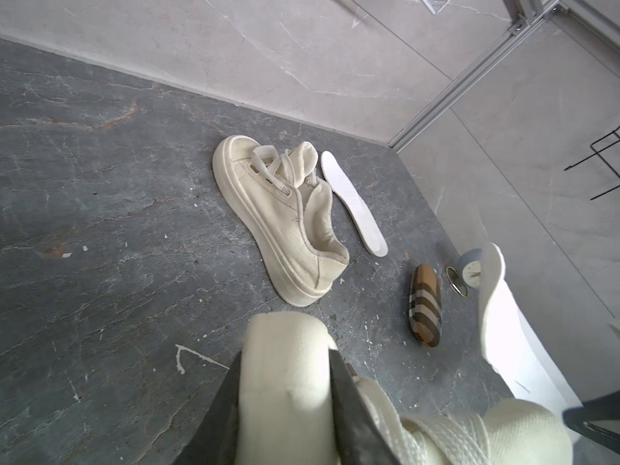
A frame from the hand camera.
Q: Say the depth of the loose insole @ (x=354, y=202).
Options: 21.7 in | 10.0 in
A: 21.7 in
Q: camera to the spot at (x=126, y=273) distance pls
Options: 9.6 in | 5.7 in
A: 9.6 in
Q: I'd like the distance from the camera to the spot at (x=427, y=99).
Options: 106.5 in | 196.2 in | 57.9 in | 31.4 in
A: 31.4 in
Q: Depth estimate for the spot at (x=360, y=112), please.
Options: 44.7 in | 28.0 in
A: 28.0 in
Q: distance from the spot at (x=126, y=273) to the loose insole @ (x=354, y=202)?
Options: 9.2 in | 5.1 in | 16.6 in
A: 16.6 in
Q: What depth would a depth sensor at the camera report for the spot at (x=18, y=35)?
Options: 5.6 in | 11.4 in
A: 11.4 in
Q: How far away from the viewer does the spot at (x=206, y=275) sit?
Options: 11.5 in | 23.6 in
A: 11.5 in
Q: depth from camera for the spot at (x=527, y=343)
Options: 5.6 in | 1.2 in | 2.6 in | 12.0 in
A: 12.0 in
